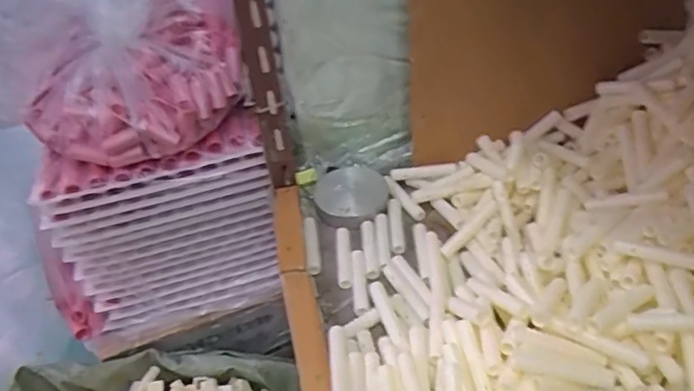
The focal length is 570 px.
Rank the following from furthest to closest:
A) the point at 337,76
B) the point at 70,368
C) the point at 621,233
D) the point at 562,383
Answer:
the point at 70,368 > the point at 337,76 > the point at 621,233 > the point at 562,383

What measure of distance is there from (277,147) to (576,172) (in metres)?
0.34

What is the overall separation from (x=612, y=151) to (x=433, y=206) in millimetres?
209

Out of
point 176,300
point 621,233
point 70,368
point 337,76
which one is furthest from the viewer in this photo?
point 176,300

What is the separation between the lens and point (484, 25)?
0.65m

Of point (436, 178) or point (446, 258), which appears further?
point (436, 178)

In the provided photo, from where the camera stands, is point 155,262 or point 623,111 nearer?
point 623,111

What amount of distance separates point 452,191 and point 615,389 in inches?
10.86

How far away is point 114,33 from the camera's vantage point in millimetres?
748

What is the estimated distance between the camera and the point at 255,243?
0.83m

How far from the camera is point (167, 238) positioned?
779 mm

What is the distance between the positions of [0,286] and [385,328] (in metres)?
1.69

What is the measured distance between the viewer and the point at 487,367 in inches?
18.17

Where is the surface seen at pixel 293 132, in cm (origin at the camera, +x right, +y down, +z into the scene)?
(-6.7, -8.0, 72.7)

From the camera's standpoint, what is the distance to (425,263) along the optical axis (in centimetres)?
59.0

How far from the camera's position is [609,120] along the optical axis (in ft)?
2.10

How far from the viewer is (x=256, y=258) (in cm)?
84.7

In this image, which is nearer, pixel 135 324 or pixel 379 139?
pixel 379 139

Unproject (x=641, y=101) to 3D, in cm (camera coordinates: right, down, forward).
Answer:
(32.5, -10.3, 61.9)

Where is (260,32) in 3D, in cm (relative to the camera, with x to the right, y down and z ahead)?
(-8.8, -16.5, 58.7)

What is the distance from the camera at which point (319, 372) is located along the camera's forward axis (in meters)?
0.49

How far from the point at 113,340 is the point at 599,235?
2.229 feet

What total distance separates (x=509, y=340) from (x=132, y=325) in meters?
0.59
